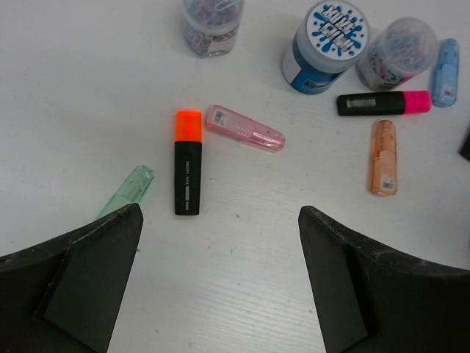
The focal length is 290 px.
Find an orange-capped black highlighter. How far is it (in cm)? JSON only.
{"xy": [188, 136], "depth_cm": 28.6}
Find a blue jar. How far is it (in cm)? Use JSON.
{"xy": [330, 40], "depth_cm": 25.7}
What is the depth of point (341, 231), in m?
0.10
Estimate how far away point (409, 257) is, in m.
0.08
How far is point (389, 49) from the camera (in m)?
0.29
